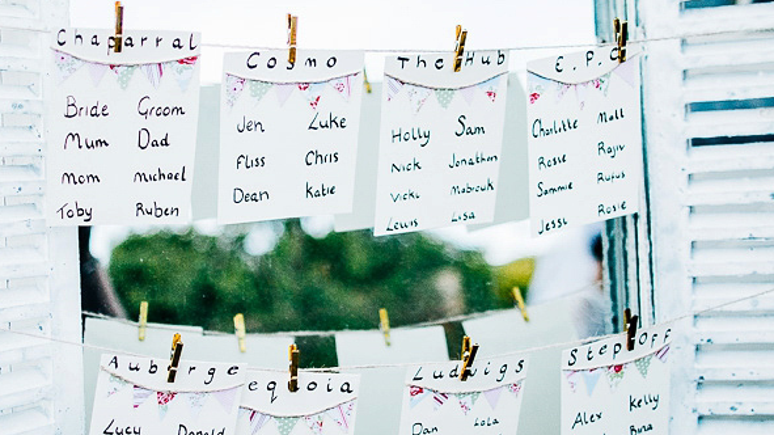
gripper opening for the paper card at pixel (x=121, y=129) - 10.5 cm
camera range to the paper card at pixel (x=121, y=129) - 61.0 cm
